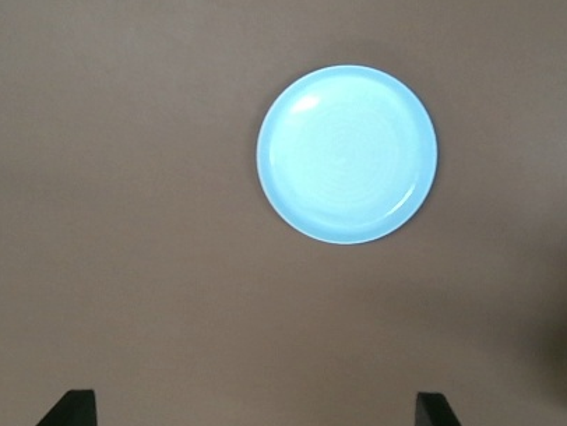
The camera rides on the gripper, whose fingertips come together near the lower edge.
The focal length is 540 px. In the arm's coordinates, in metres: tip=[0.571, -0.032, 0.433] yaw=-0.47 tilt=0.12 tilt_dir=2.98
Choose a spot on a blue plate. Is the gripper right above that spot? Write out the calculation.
Blue plate: pixel (348, 155)
Where the gripper would land: (324, 226)
Offset right in the picture ≈ 0.027 m
Offset up in the picture ≈ 0.075 m
Picture right, in the arm's axes = (cos(yaw), sin(yaw)) = (cos(-0.47), sin(-0.47)) = (0.892, -0.453)
Picture up, in the arm's axes = (-sin(yaw), cos(yaw)) = (0.453, 0.892)
Move = offset right * picture right + offset up * picture up = 0.027 * (0.892, -0.453) + 0.075 * (0.453, 0.892) = (0.058, 0.055) m
New position = tip + move = (0.571, -0.032) + (0.058, 0.055) = (0.629, 0.023) m
Distance to move = sqrt(0.058^2 + 0.055^2) = 0.080 m
Lined up (within 0.02 m)? 0.080 >= 0.02, so no
